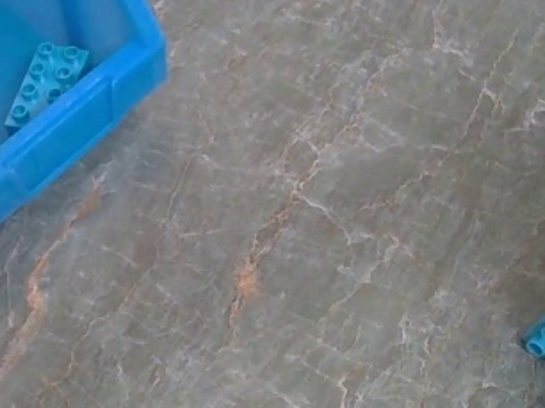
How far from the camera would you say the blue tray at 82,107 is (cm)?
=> 36.0
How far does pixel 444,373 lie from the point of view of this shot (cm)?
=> 35.5
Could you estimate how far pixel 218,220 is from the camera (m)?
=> 0.392
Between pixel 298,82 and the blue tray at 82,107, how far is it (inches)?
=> 5.7
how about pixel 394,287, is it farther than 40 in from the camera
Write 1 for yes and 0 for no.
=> 0
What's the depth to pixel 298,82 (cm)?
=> 44.9
